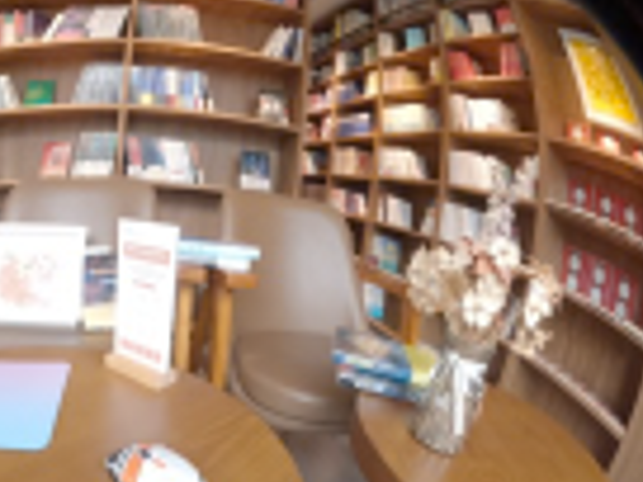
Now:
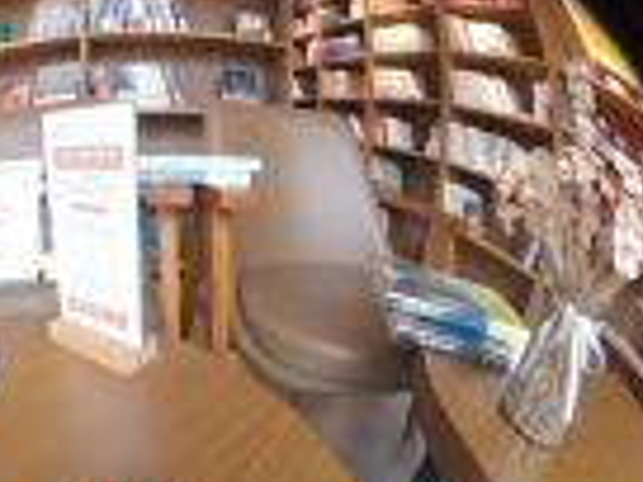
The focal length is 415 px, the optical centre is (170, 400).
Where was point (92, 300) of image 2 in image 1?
[137, 342]
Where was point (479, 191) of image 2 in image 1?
hidden
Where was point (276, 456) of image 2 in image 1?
[243, 436]
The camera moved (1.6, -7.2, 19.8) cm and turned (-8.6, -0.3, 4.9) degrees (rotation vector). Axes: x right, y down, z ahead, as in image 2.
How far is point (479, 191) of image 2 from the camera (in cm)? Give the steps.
Match in image 1: hidden, so can't triangulate
Depth by eye ≈ 151.0 cm
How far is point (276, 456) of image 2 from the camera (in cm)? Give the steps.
Match in image 1: (243, 436)
Lens distortion: small
Without the rotation = (243, 436) rotated by (8.6, 0.3, -4.9) degrees = (245, 367)
Parallax in y = 367 - 456 = -89 px
Pixels from centre = 367 - 400 = -33 px
Depth = (focal length × move down - pixels from centre × move ahead) / parallax = (415 × (-7.2) - (-33) × 19.8) / (-89) = (-2988 - (-653.4)) / (-89) = -2334.6 / (-89) = 26.2 cm
